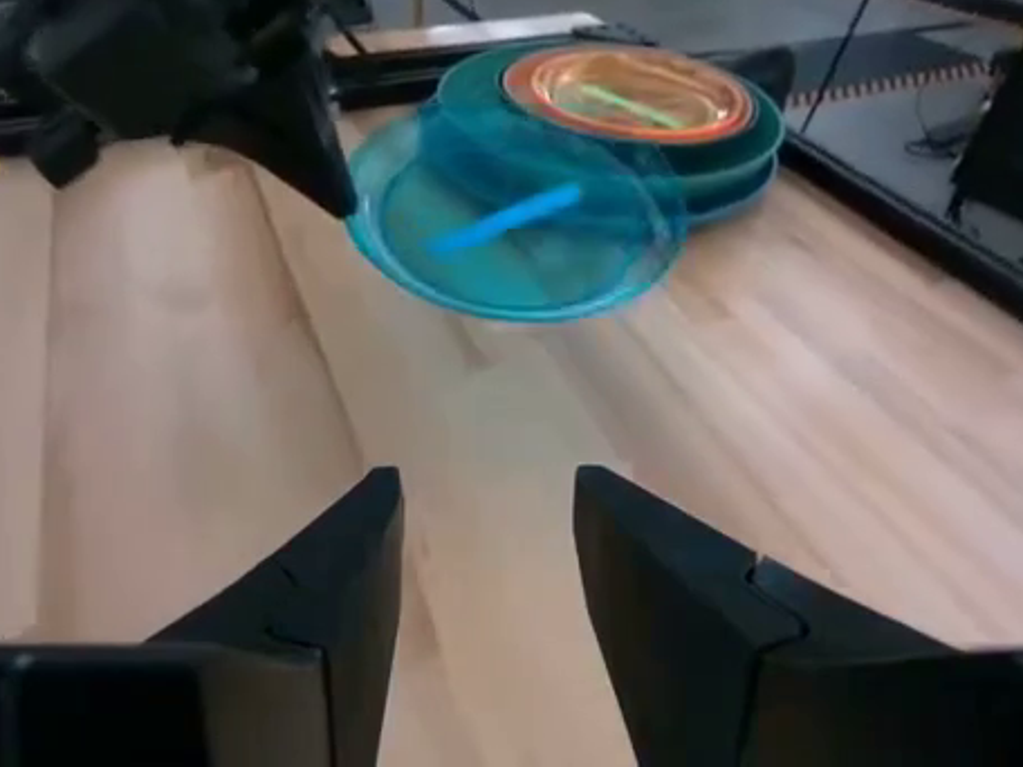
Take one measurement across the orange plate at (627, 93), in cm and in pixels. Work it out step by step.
Real span ~ 18.5 cm
Edges: (503, 77), (753, 107)
Span in pixels = sqrt((753 - 503)**2 + (107 - 77)**2) = 252 px
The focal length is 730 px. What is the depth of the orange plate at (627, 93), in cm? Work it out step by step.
Depth = focal length * real span / span in pixels = 730 * 18.5 / 252 = 53.6 cm
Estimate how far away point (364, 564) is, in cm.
7.2
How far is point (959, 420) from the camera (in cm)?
35.8
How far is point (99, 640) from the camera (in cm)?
26.5
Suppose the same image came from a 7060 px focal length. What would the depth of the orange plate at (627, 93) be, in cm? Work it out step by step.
Depth = focal length * real span / span in pixels = 7060 * 18.5 / 252 = 518.3 cm
